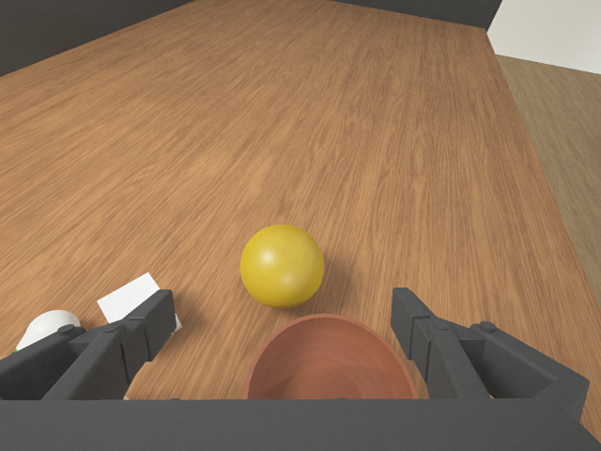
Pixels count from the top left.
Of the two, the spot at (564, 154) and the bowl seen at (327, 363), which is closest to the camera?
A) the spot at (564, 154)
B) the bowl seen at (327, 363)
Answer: B) the bowl seen at (327, 363)
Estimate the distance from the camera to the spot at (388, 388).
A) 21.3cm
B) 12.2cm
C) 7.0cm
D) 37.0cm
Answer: A) 21.3cm
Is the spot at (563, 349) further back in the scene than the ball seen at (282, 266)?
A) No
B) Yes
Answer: B) Yes
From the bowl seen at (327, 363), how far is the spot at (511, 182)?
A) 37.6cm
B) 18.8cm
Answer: A) 37.6cm
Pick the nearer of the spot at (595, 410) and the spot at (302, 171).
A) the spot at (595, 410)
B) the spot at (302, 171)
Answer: A) the spot at (595, 410)
